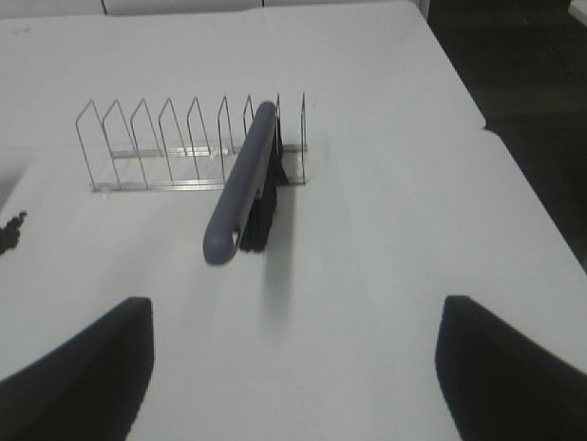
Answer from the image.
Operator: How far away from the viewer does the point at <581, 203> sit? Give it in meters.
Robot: 1.84 meters
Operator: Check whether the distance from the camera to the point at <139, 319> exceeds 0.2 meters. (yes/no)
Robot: no
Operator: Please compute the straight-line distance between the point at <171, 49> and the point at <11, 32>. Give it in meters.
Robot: 0.40 meters
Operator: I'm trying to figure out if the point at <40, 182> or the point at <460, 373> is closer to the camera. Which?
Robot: the point at <460, 373>
